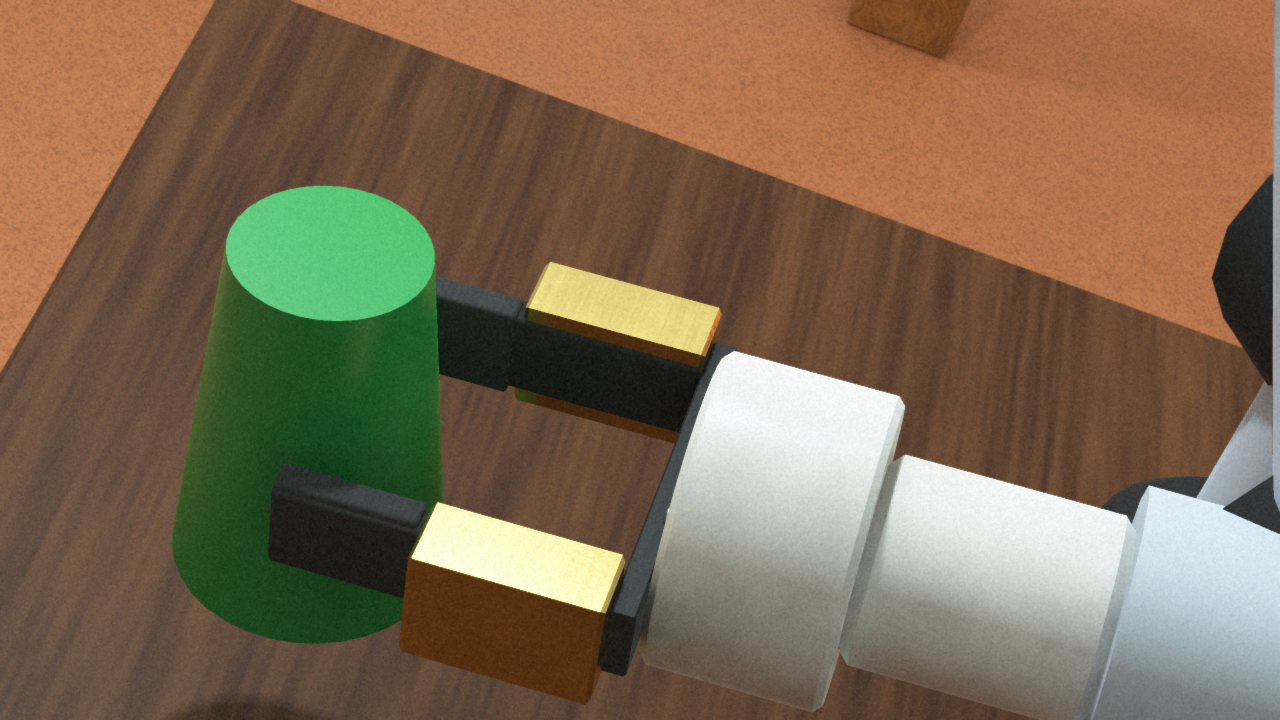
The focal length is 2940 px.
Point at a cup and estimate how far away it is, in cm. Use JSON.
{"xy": [309, 400], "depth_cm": 64.6}
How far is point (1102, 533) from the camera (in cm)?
64.6
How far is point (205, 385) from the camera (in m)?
0.667
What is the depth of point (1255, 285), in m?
0.798
